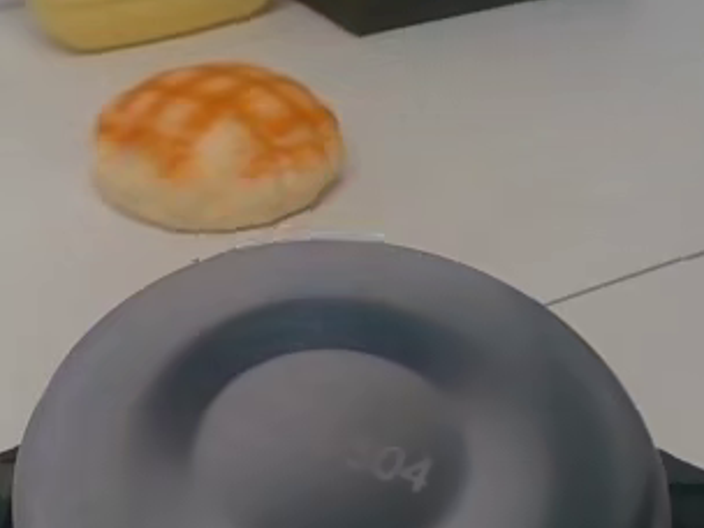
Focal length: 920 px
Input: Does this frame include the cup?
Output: Yes.
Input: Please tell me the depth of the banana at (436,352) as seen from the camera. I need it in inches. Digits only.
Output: Banana not found.
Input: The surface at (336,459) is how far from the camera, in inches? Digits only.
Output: 2.8
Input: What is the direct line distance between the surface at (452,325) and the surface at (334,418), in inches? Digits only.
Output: 0.6
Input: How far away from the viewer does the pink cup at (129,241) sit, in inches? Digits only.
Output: Not in this picture.
